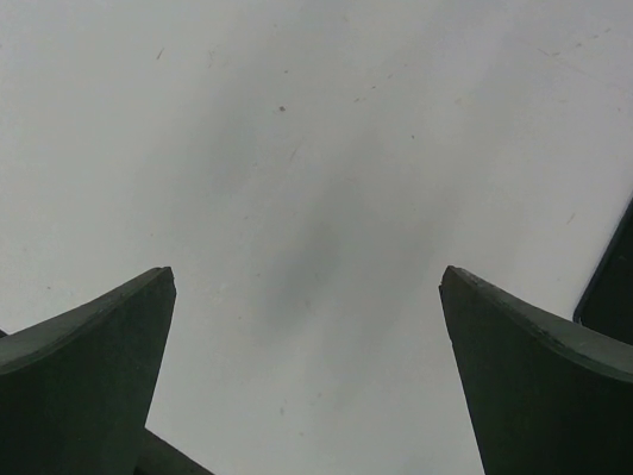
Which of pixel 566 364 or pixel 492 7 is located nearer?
pixel 566 364

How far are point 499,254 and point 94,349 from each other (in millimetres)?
302

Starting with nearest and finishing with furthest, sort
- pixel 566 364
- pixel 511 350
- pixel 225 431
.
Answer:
pixel 566 364 < pixel 511 350 < pixel 225 431

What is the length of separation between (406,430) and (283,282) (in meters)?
0.134

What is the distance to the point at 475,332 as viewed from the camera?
12.2 cm

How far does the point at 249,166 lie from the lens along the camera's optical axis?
34.5 cm

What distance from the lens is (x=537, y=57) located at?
35.3cm

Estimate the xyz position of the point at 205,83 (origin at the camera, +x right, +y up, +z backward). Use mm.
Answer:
(-85, 117, -351)

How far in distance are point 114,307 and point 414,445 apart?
0.280 m

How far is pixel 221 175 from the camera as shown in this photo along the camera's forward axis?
0.344 metres

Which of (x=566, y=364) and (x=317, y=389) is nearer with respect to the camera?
(x=566, y=364)

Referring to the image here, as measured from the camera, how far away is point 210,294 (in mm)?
337

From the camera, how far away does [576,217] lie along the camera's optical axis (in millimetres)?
342

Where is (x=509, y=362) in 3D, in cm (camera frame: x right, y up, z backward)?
(4.2, -2.7, -10.1)

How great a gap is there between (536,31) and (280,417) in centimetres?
34.7

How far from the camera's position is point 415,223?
34.1cm

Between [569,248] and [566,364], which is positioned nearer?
[566,364]

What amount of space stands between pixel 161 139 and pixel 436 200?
210 mm

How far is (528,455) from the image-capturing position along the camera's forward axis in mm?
94

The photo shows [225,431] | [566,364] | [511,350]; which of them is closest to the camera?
[566,364]

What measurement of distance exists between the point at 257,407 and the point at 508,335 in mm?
262

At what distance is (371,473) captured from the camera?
0.326 meters

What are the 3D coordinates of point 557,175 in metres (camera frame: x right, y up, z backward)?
(0.179, 0.046, -0.345)
